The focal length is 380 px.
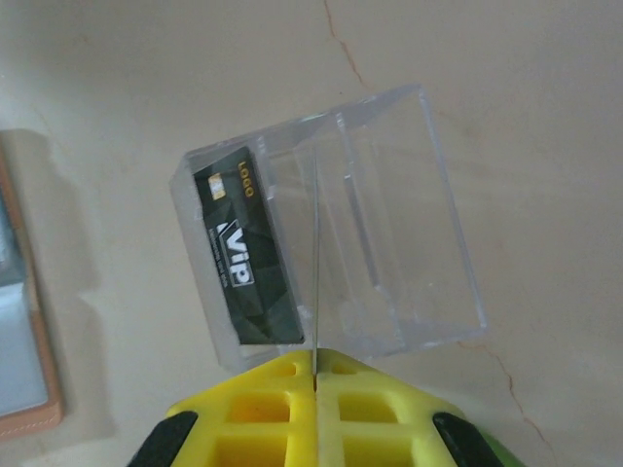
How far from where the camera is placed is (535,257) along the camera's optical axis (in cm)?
21.8

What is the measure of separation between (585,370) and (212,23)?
287 millimetres

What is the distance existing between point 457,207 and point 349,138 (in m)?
0.07

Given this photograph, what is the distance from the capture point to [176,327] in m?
0.20

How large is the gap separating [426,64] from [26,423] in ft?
0.93

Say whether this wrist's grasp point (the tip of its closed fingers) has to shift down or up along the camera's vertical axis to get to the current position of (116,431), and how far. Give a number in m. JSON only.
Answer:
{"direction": "down", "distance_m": 0.070}

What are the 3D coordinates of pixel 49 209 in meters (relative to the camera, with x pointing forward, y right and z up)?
(0.196, -0.135, 0.012)

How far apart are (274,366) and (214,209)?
0.11 meters

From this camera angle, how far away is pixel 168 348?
0.657 feet

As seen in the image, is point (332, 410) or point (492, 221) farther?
point (492, 221)

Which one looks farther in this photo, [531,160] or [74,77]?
[531,160]

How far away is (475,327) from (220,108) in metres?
0.18

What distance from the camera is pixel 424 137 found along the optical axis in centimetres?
21.3

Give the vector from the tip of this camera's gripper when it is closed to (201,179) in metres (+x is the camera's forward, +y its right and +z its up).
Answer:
(0.085, -0.052, 0.059)

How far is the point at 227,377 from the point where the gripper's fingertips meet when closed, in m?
0.12

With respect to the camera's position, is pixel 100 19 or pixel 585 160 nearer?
pixel 100 19

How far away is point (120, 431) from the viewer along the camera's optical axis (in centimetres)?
19.8

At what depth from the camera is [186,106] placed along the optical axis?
0.666 feet

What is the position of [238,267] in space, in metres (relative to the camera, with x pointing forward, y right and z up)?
(0.170, -0.031, -0.015)

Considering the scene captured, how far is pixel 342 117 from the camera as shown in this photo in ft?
0.69

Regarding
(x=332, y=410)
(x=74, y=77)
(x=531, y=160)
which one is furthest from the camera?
(x=531, y=160)

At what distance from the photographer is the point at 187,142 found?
0.20m

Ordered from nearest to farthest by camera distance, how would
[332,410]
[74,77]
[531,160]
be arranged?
[332,410]
[74,77]
[531,160]

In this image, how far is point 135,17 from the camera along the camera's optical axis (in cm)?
20.1

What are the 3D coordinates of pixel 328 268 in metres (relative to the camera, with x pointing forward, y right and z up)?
(0.206, 0.010, -0.018)

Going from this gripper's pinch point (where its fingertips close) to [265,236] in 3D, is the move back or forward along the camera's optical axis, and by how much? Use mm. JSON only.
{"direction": "forward", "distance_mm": 65}

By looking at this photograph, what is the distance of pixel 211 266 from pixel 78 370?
87 millimetres
